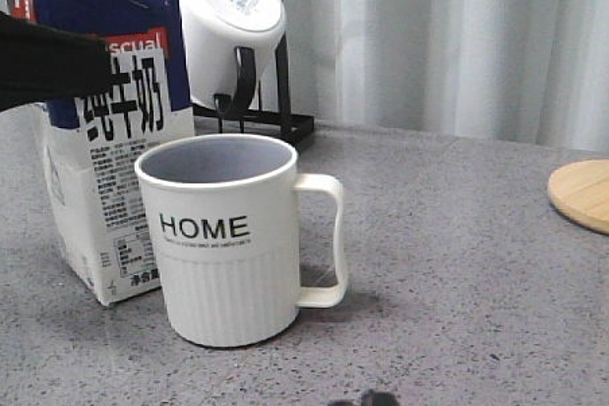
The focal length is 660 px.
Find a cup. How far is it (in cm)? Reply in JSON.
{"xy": [227, 246], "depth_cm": 32.8}
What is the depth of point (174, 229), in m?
0.327
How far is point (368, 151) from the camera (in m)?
0.644
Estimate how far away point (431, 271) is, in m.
0.437
